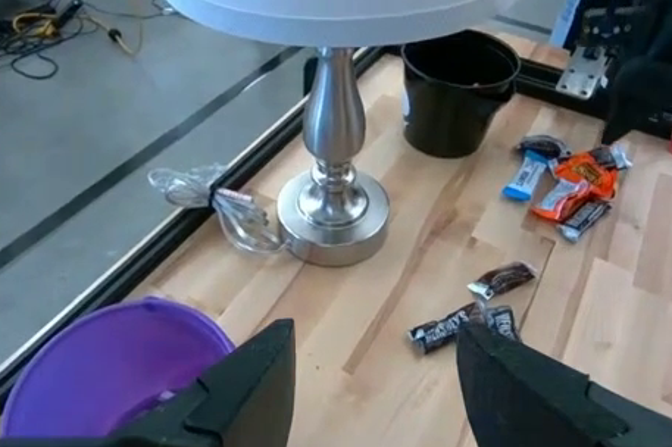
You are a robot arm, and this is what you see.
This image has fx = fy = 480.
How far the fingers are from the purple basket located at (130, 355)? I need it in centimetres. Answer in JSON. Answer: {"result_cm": 32}
